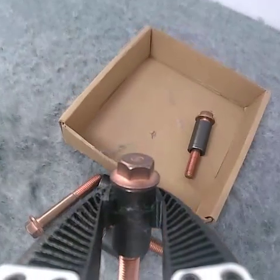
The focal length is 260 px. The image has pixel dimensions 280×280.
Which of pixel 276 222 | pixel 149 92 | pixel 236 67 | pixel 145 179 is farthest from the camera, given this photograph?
pixel 236 67

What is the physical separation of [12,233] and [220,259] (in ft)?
0.67

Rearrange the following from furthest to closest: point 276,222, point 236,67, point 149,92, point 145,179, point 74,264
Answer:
1. point 236,67
2. point 149,92
3. point 276,222
4. point 145,179
5. point 74,264

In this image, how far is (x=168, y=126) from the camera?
282 mm

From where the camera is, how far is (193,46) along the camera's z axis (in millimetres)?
340

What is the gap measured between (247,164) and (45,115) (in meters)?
0.22

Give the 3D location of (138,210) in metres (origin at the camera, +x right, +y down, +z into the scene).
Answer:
(-0.001, 0.030, 0.111)

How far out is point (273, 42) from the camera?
0.36 metres

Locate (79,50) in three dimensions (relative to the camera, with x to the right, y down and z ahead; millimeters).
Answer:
(-72, -108, 320)

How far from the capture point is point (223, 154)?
275mm

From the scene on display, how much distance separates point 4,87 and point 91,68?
9.4cm

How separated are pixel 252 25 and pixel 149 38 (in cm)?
17.0

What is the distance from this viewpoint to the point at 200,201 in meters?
0.25

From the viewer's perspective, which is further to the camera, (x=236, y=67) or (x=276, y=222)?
(x=236, y=67)

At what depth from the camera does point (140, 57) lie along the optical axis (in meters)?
0.30

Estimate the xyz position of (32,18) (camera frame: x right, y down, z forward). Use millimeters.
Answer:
(-134, -152, 336)

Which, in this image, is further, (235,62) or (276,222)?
(235,62)

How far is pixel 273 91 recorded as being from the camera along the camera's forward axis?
0.32 metres

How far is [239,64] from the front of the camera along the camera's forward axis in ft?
1.10

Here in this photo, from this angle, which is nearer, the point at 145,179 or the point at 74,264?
the point at 74,264

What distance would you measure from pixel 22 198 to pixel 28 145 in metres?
0.05

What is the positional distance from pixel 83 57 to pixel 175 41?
0.11 m

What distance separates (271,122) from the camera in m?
0.30
